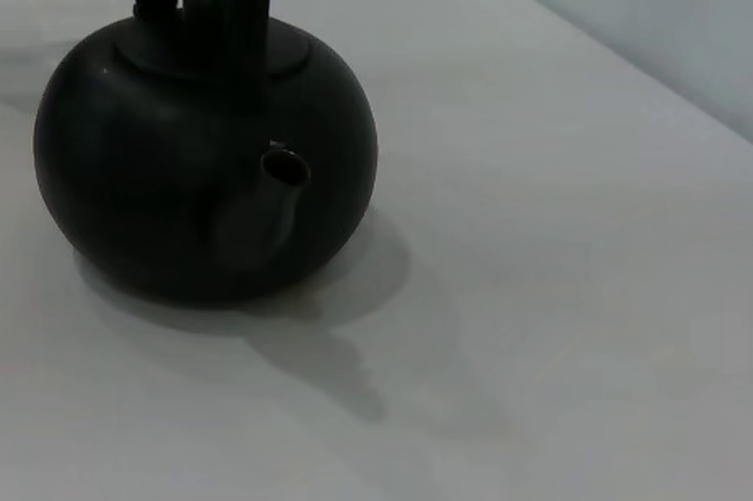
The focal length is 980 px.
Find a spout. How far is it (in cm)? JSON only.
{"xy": [265, 196], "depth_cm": 28.7}
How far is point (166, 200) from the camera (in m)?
0.327
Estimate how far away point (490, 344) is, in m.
0.359
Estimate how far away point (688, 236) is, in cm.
42.7
